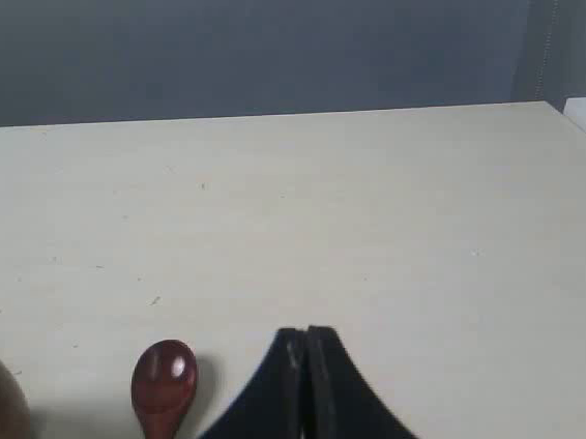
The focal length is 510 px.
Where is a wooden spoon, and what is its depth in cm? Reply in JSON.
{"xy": [165, 370], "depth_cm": 30.9}
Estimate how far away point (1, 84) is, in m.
0.894
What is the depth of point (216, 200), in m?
0.498
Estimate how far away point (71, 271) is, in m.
0.415
